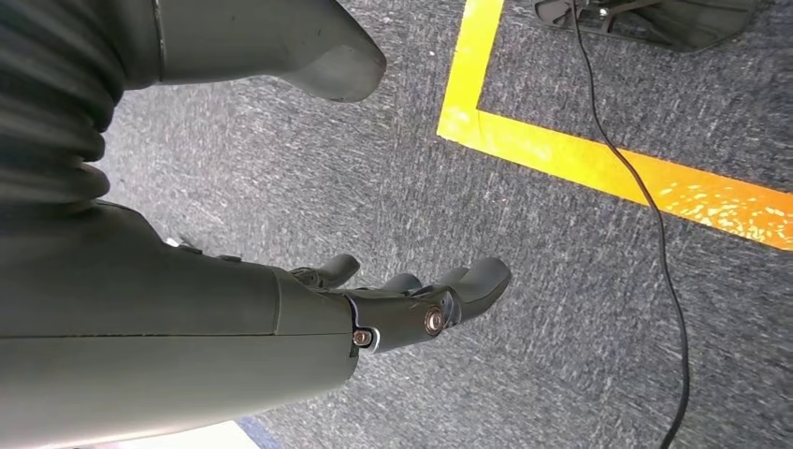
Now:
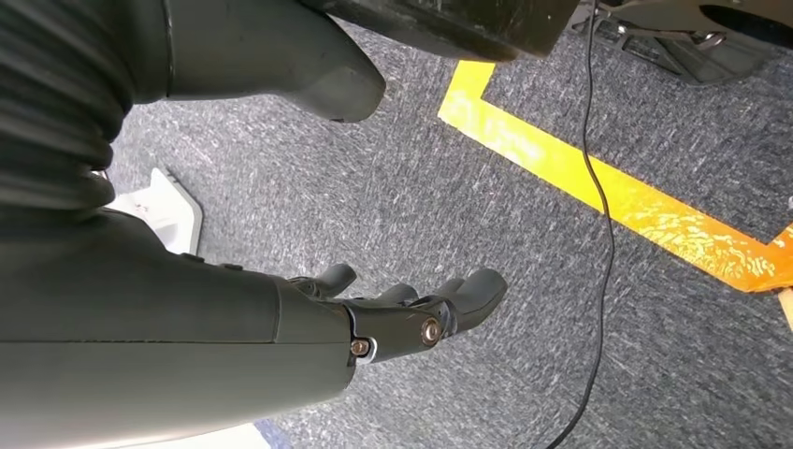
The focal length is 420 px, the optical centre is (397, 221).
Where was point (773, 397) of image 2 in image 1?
out of view
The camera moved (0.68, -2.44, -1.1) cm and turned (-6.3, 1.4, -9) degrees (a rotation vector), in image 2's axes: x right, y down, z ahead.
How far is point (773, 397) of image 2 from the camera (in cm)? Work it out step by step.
Match in image 1: out of view, so can't triangulate
Estimated depth: about 35.0 cm
